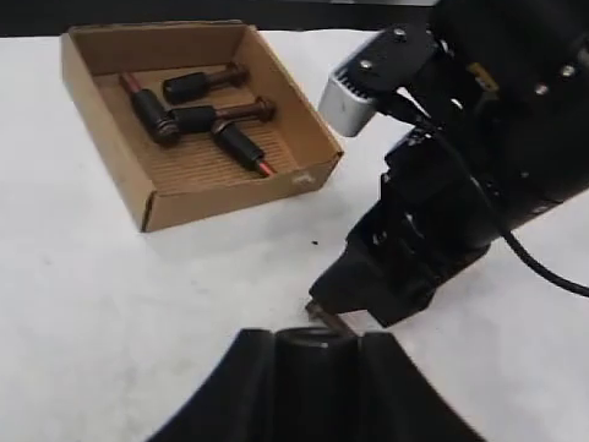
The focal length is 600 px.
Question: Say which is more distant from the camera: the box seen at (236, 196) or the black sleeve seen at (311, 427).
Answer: box

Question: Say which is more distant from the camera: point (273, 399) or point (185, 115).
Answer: point (185, 115)

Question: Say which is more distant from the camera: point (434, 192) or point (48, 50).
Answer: point (48, 50)

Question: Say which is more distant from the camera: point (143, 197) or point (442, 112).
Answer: point (143, 197)

